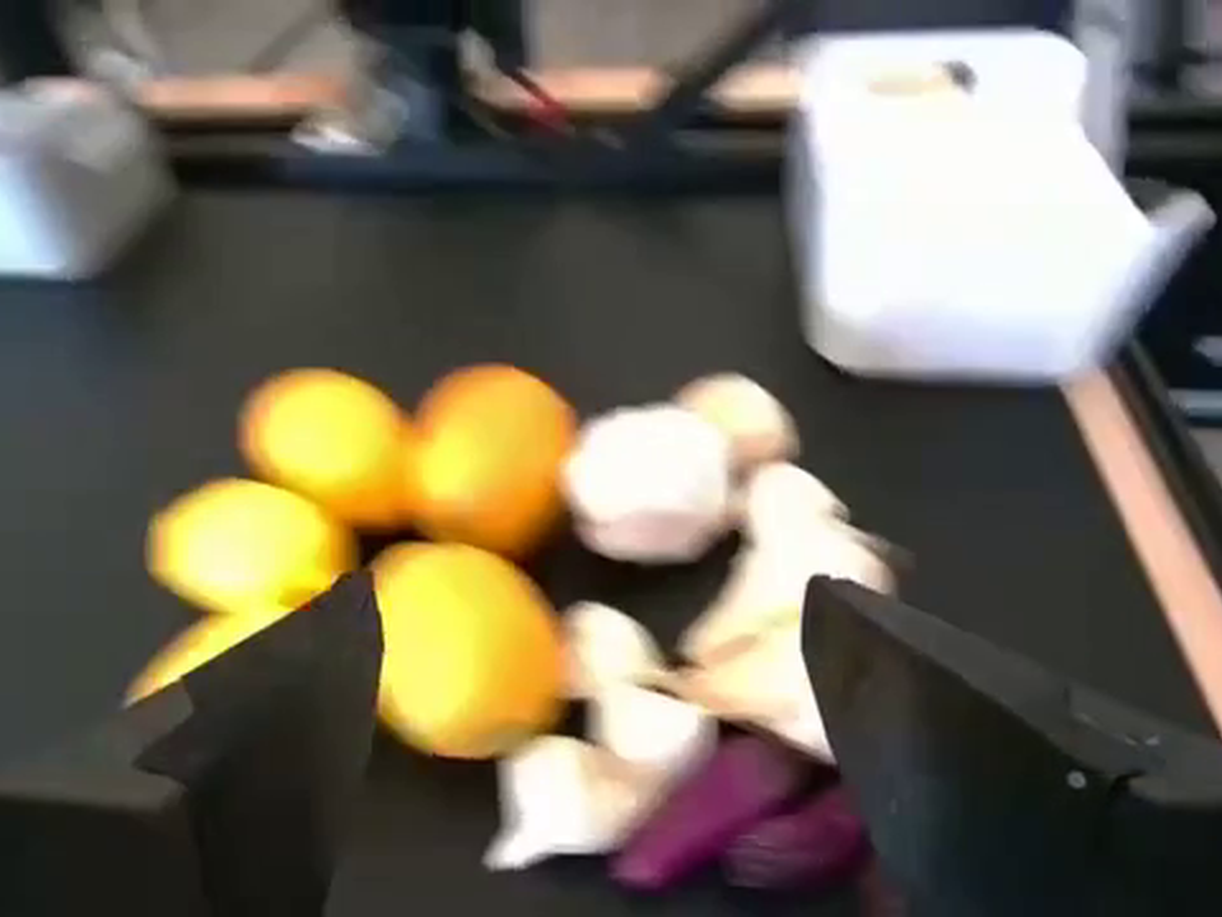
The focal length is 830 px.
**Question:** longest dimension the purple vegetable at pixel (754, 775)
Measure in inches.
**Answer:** Maybe 2.3 inches.

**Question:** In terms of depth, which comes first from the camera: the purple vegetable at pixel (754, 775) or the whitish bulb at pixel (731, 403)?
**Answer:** The purple vegetable is closer to the camera.

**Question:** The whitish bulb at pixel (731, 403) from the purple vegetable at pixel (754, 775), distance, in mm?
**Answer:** Straight line: 144 millimeters.

